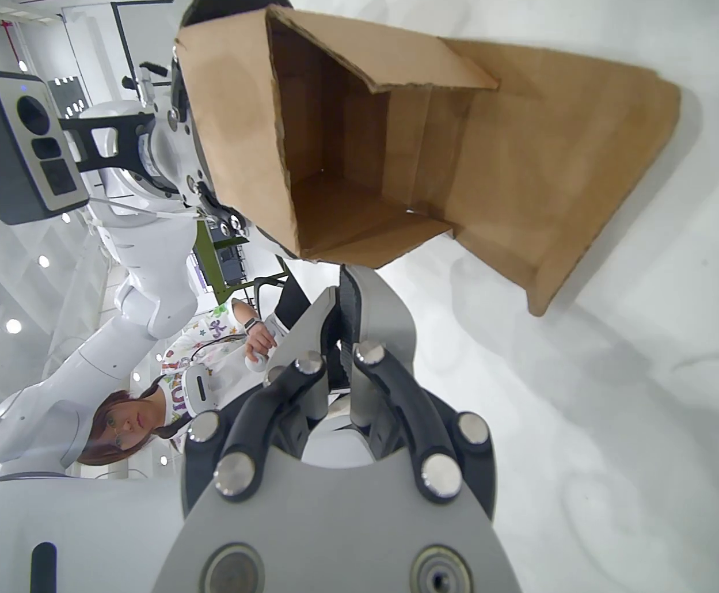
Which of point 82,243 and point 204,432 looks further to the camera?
point 82,243

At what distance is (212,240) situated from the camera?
0.942 m

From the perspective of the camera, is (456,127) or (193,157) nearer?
(456,127)

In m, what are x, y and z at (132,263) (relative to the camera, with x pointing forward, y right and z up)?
(0.335, -0.294, 0.042)

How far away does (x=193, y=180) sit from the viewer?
0.555 ft

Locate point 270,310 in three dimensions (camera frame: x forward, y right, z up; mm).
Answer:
(1019, -337, -49)

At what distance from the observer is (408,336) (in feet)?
0.303

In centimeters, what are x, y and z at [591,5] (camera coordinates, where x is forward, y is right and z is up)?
(5.9, 6.1, 7.5)

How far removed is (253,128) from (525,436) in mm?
185

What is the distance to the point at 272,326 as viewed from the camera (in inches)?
36.56

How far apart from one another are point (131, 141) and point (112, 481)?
0.438 meters

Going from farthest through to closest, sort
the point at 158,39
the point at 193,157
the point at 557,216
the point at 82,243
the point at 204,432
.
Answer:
the point at 82,243
the point at 158,39
the point at 193,157
the point at 557,216
the point at 204,432

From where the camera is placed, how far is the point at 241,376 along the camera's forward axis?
0.852 meters

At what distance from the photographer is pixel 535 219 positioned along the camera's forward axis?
0.098 m

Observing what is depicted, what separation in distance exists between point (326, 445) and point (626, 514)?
1.489 ft

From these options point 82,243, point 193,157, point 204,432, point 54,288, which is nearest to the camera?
point 204,432

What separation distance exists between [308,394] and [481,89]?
0.114 m

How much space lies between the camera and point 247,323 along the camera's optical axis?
875mm

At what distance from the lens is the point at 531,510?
0.159 metres

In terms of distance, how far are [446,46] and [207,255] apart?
1.026 metres

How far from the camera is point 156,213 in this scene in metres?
0.262

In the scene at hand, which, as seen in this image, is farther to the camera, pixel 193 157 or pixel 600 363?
pixel 193 157

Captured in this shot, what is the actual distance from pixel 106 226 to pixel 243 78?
30.5cm
